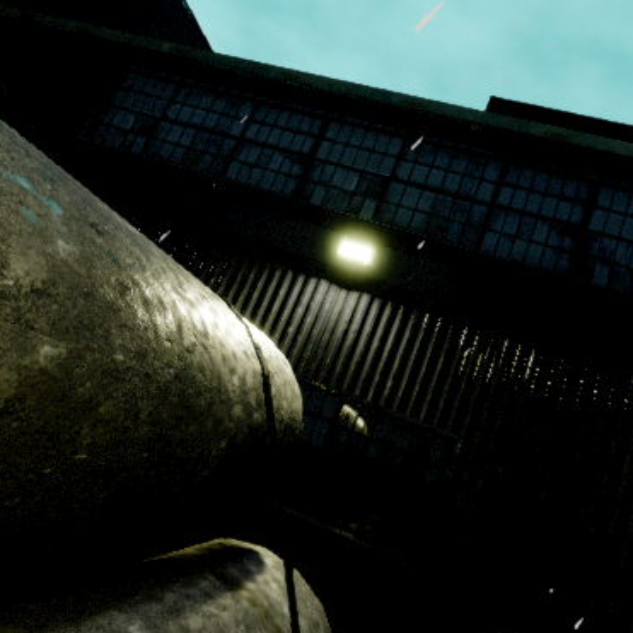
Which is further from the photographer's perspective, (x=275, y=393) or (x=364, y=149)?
(x=364, y=149)

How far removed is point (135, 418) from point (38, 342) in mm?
710

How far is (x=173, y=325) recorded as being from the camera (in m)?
2.69

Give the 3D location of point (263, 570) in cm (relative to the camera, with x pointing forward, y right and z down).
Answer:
(429, -39, 191)

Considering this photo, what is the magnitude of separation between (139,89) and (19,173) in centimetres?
807

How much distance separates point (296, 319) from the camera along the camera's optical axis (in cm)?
714

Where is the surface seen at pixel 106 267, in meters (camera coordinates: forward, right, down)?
(2.19, -0.82, -0.20)

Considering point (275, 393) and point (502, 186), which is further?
point (502, 186)

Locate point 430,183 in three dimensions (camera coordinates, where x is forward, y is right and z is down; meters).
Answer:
(7.42, 1.61, -1.88)

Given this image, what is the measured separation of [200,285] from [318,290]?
11.8ft

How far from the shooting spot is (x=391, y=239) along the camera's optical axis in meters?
7.16

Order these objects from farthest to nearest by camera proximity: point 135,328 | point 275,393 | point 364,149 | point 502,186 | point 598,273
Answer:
point 364,149, point 502,186, point 598,273, point 275,393, point 135,328

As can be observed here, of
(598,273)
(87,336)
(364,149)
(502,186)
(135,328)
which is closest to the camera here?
(87,336)

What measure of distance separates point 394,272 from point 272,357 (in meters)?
2.96

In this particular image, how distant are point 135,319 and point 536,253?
582cm

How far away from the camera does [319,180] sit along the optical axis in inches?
307

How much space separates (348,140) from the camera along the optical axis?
7875 mm

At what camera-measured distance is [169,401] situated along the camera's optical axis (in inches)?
103

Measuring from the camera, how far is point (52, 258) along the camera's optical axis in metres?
1.86

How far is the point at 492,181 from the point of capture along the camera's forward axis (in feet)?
23.7

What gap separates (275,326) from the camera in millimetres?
7174

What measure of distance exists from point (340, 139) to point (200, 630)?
6.62 meters
